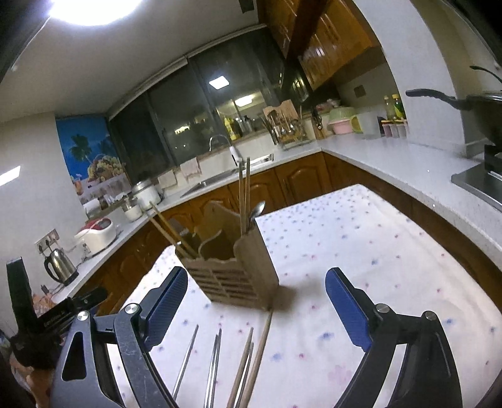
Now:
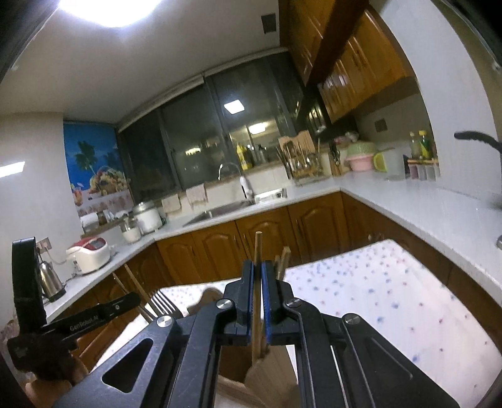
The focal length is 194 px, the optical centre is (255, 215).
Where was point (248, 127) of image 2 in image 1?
[235, 101]
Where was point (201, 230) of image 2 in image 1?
[198, 198]
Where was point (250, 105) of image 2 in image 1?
[234, 80]
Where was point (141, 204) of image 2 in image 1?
[139, 183]
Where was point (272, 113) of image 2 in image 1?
[256, 86]
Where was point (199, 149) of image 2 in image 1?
[188, 127]
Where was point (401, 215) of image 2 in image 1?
[367, 163]
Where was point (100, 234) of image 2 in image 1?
[105, 216]
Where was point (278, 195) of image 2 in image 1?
[266, 160]
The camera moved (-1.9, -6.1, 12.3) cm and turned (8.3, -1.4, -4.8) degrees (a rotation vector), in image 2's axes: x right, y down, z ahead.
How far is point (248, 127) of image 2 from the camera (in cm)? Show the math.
Same point in image 1: (235, 101)
Lens distortion: too large to triangulate
Depth ≈ 176.0 cm
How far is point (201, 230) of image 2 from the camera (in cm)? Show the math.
Same point in image 1: (198, 198)
Lens distortion: small
Without the rotation = (198, 198) rotated by (-8.3, 1.4, 4.8) degrees = (204, 222)
Disparity in y = 222 − 230 = -8 px, too small to triangulate
Depth ≈ 130.7 cm
